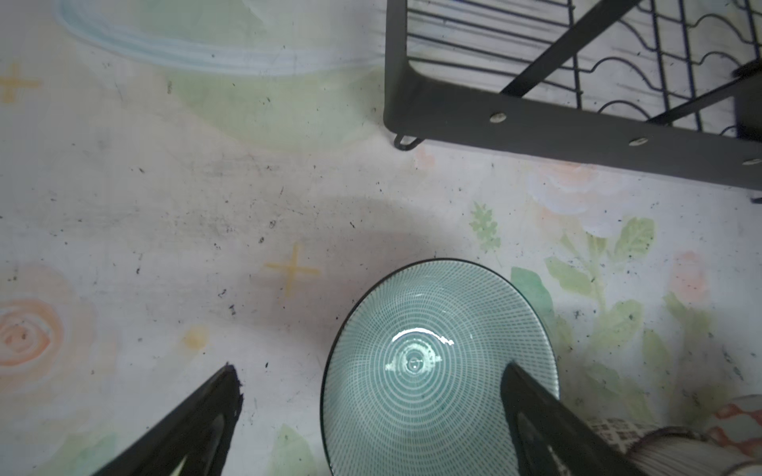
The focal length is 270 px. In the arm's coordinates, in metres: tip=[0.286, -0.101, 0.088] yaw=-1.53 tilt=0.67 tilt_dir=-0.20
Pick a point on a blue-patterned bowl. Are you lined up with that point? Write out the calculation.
Blue-patterned bowl: pixel (430, 339)
Where the gripper would land if lowered vertically: (352, 350)
Error right in the picture ≈ 0.050 m
Error up in the picture ≈ 0.000 m
Picture right, in the arm's axes = (cos(yaw), sin(yaw)) = (cos(-1.53), sin(-1.53)) = (0.041, -0.999)
Picture up, in the arm's axes = (-sin(yaw), cos(yaw)) = (0.999, 0.041)
Move = error right * picture right + error up * picture up = 0.050 * (0.041, -0.999) + 0.000 * (0.999, 0.041) = (0.002, -0.050) m
New position = tip + move = (0.286, -0.101) + (0.002, -0.050) = (0.288, -0.151) m
Distance to move = sqrt(0.002^2 + (-0.050)^2) = 0.050 m
Lined up (within 0.02 m)? 0.050 >= 0.02, so no
